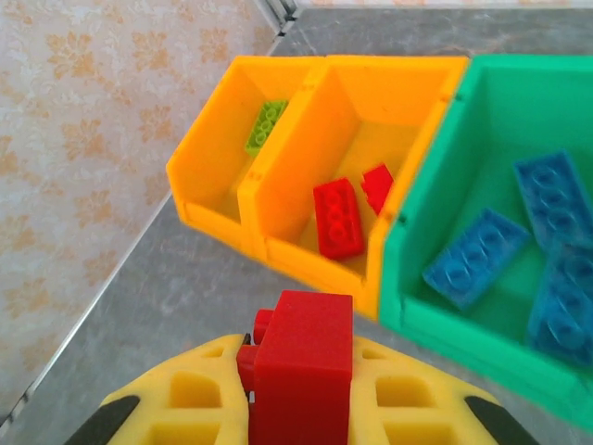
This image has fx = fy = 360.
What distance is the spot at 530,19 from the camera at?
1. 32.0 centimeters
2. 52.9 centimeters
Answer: 1
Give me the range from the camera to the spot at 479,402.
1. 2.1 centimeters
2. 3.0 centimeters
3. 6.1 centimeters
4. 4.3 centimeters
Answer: 3
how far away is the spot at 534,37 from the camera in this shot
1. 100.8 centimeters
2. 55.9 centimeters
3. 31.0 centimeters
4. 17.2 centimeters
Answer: 3
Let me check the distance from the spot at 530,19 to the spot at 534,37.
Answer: 2.3 centimeters
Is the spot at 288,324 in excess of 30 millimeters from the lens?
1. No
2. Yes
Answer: 2
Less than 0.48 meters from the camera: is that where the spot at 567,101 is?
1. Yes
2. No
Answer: 1
